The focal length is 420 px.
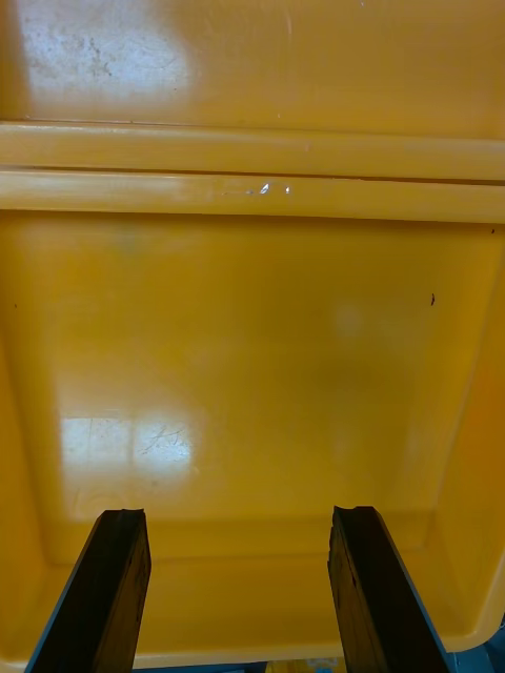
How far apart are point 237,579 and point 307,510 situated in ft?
0.251

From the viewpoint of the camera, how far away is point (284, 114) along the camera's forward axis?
0.211 meters

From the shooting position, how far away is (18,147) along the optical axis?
157 mm

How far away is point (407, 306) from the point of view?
255 mm

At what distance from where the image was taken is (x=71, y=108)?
20.3cm

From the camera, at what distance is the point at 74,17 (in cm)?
19.0

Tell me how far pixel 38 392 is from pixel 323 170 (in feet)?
0.697

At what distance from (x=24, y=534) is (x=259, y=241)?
0.254 m

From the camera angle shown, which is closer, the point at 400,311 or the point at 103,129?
the point at 103,129

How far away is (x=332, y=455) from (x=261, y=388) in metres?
0.077

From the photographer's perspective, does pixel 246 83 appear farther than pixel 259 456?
No

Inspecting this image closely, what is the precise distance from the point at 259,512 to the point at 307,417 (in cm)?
8.7

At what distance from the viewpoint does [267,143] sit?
15.9cm

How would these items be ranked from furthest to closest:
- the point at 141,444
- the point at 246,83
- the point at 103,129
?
the point at 141,444
the point at 246,83
the point at 103,129

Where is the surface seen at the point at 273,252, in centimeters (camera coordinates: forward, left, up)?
(23.6, -1.7, 4.2)

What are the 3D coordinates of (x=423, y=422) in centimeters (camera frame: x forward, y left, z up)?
(28.7, -12.6, -6.7)

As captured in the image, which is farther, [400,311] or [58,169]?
[400,311]

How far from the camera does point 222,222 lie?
8.97 inches

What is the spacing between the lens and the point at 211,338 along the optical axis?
25.3 cm

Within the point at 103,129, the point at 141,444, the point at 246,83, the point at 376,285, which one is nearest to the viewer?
the point at 103,129

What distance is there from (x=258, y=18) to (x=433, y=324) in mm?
196

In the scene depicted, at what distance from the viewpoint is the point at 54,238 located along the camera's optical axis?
224 mm

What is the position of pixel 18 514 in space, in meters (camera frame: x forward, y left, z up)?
(0.273, 0.150, -0.126)
